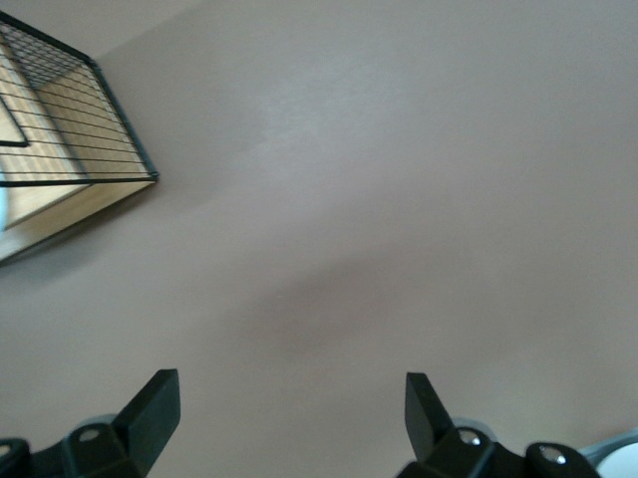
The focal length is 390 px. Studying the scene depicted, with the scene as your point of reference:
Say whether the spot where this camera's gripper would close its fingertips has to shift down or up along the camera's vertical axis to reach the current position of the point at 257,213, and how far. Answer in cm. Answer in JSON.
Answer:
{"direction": "up", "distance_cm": 9.4}

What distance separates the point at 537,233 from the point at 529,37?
0.784ft

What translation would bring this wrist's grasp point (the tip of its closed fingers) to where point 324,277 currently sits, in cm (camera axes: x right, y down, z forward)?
(1.5, -1.1, 34.4)

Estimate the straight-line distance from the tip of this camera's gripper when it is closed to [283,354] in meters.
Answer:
0.38

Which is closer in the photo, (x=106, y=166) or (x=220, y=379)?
(x=106, y=166)

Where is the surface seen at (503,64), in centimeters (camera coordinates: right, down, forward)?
(21.9, -21.2, 45.9)

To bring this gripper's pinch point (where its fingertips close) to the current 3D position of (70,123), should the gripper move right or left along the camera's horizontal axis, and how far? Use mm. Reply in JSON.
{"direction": "left", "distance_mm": 224}

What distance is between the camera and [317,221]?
0.49m

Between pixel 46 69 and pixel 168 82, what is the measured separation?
0.410ft

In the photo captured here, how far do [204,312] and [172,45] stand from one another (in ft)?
1.10

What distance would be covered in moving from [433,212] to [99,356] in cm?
49.1

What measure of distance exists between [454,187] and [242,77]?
29.4 centimetres

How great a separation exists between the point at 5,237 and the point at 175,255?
6.96 inches

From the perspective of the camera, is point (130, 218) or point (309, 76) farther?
point (130, 218)

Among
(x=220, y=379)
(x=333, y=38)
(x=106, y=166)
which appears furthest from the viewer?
(x=220, y=379)

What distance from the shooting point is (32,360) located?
530mm

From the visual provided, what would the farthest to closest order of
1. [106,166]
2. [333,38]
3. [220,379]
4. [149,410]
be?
[220,379]
[333,38]
[106,166]
[149,410]

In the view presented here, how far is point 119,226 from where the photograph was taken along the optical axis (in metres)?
0.49

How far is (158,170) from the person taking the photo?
483mm

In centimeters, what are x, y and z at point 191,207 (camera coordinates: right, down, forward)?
(-16.5, -4.2, 49.2)

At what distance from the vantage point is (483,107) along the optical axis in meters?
0.47

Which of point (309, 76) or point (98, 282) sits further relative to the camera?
point (98, 282)

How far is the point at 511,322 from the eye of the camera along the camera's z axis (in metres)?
0.52

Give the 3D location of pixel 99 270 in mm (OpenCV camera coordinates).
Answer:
(-294, 39, 506)

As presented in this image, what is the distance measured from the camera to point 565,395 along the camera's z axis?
1.777ft

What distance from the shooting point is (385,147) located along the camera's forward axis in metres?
0.48

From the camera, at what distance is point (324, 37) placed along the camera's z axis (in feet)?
1.49
